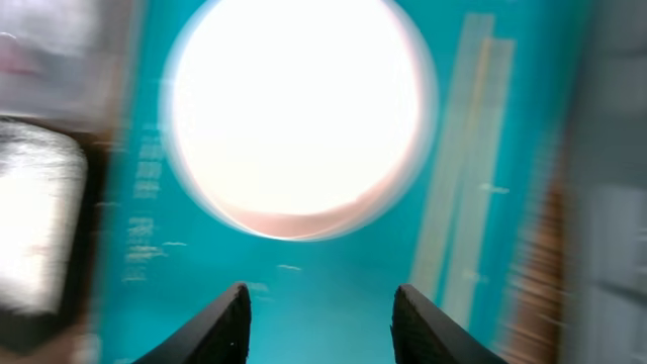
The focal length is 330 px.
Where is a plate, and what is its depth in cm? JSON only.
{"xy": [294, 121], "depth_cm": 24.3}
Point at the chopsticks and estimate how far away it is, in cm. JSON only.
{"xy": [465, 163], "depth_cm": 22.3}
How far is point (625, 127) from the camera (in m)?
0.15
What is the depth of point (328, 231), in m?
0.24
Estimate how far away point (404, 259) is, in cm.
23.3
